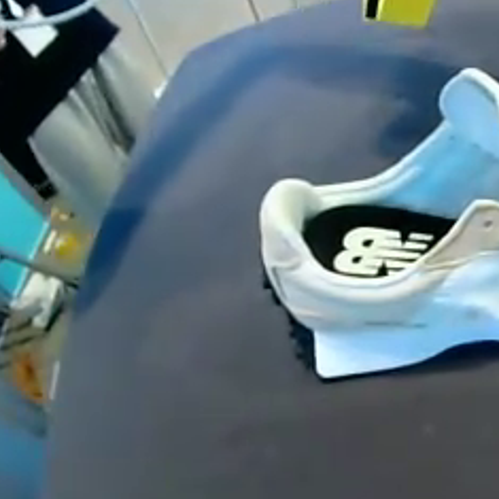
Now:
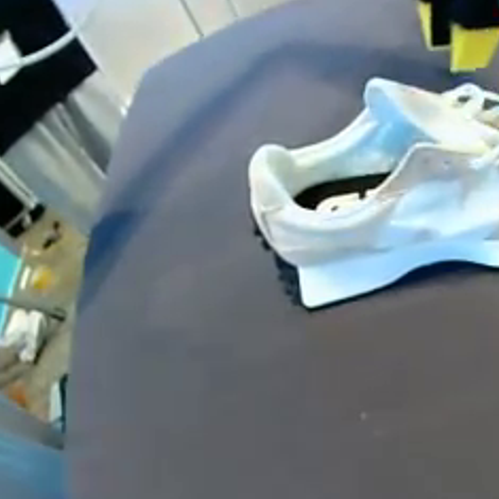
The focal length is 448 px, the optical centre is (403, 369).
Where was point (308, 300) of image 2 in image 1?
[323, 369]
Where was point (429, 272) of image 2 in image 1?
[472, 354]
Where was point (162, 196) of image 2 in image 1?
[179, 199]
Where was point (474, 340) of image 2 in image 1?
out of view
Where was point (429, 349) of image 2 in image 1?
[457, 449]
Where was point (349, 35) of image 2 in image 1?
[408, 42]
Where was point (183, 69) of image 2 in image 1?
[226, 56]
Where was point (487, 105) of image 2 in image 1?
out of view
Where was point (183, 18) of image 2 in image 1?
out of view
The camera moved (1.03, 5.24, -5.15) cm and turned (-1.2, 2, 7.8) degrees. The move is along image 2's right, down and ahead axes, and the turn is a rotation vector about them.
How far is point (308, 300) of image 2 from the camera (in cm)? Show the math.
In image 1: (323, 369)
Lens distortion: small
With the camera's turn undone = (323, 369) rotated by (1.2, -2, -7.8) degrees = (307, 372)
Parallax in y = 372 - 300 = 72 px
Pixels from centre = 372 - 369 = 3 px
Depth = (focal length * move down - pixels from centre * move ahead) / parallax = (448 * 5.24 - 3 * (-5.15)) / 72 = (2347.52 - (-15.45)) / 72 = 2362.97 / 72 = 32.8 cm
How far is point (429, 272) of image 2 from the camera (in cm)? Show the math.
In image 1: (472, 354)
Lens distortion: small
With the camera's turn undone = (472, 354) rotated by (1.2, -2, -7.8) degrees = (453, 337)
Parallax in y = 337 - 272 = 65 px
Pixels from centre = 337 - 369 = -32 px
Depth = (focal length * move down - pixels from centre * move ahead) / parallax = (448 * 5.24 - (-32) * (-5.15)) / 65 = (2347.52 - 164.8) / 65 = 2182.72 / 65 = 33.6 cm
